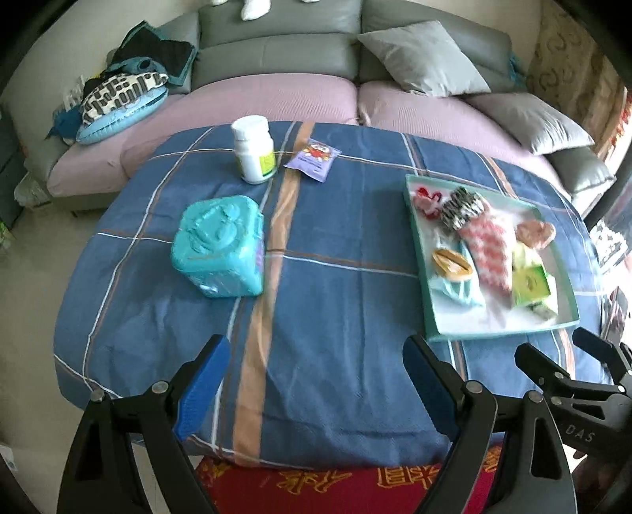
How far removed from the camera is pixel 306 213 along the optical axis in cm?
31.3

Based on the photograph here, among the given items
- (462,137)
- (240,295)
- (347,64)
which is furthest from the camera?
(347,64)

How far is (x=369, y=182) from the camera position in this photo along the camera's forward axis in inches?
13.63

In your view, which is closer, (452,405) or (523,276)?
(452,405)

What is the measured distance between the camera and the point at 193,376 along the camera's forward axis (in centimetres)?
7.5

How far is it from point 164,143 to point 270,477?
0.655m

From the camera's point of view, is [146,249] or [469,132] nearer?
[146,249]

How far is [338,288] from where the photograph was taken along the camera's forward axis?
10.09 inches

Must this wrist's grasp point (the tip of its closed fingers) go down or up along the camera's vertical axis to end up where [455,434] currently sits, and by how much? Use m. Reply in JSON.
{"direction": "down", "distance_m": 0.018}

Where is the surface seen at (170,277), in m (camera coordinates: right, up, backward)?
(-0.177, -0.007, -0.261)

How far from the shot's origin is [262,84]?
652 millimetres

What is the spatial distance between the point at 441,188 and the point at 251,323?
32.6 cm

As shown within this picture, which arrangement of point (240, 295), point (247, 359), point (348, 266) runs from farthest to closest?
point (348, 266) → point (240, 295) → point (247, 359)

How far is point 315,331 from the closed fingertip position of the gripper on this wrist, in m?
0.103

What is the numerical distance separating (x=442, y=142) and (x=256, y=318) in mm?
533

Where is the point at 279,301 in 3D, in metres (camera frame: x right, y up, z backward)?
(-0.037, -0.031, -0.249)

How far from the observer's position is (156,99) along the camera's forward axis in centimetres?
62.3

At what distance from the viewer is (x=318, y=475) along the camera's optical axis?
15.1 centimetres

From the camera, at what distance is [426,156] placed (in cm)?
39.2

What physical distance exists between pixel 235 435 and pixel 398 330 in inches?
7.46

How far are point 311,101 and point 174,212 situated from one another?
19.34 inches

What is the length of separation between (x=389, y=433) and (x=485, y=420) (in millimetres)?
161

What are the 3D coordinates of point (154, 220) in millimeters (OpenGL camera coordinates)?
(-249, 81, -311)

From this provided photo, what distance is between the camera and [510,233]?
23.5 centimetres

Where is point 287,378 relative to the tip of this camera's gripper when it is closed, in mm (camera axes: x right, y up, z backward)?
(-25, -63, -76)

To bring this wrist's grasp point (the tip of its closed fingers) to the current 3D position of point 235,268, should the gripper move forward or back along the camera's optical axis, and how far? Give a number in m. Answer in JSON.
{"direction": "forward", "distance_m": 0.064}

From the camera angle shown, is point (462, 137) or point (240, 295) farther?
point (462, 137)
